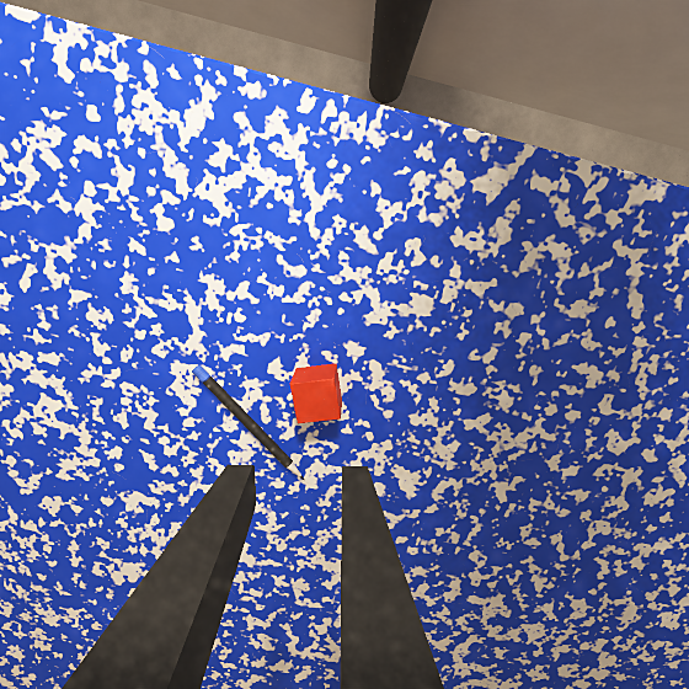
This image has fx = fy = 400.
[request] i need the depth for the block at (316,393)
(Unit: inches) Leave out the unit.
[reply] 11.0
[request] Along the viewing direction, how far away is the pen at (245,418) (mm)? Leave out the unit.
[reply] 315
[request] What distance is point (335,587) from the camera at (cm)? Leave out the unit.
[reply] 37.4
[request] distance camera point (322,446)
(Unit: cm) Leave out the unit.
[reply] 32.9
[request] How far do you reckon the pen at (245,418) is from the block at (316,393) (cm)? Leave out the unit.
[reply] 7.3
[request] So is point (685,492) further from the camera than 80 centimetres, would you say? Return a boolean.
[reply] False
